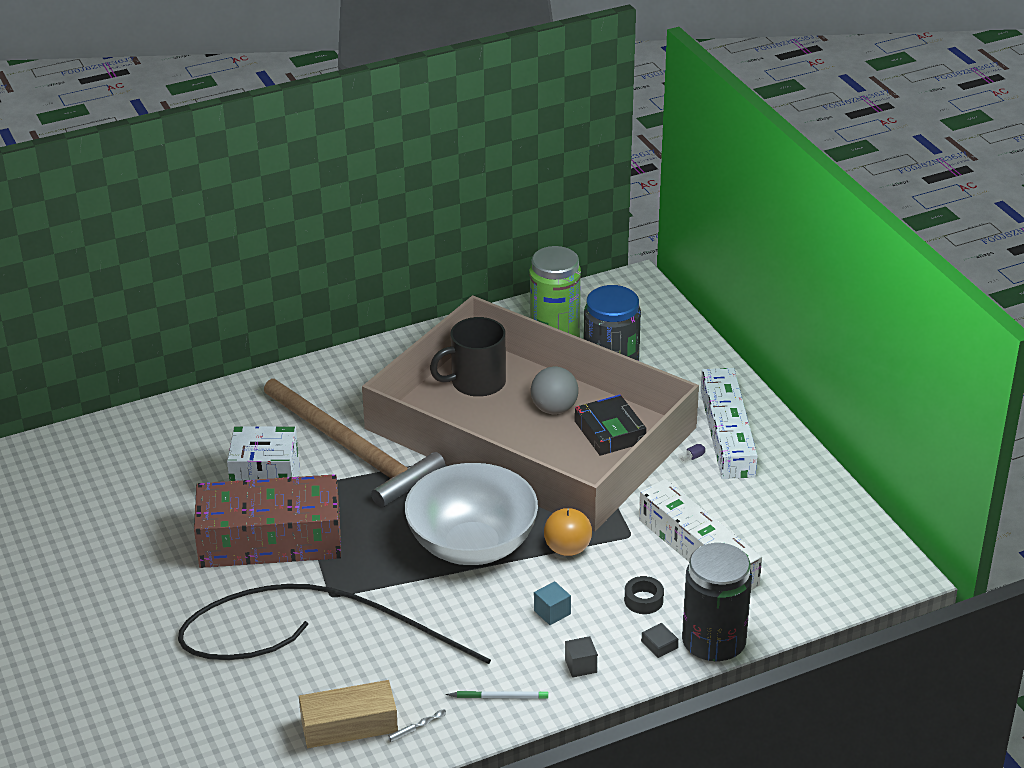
How far off is the jar at pixel <556, 289> from the spot at <611, 389> in m?
The distance is about 0.16 metres.
How far back from the lens is the jar at pixel <556, 289> in m?
Roughly 2.82 metres.
I need to know which of the spot at <590, 266> and the block at pixel <659, 640> is farther from the camera.
The spot at <590, 266> is farther.
I'm wondering how far the spot at <485, 376> is from the block at pixel <659, 640>. Use m.
Approximately 0.55 metres.
Estimate the distance that separates the spot at <563, 393> and the spot at <769, 740>. Use m.
About 0.64 metres apart.
Range to the spot at <563, 393> in m?
Maybe 2.74 metres.
Is the spot at <611, 389> more in the foreground than the spot at <970, 52>? (Y/N)
Y
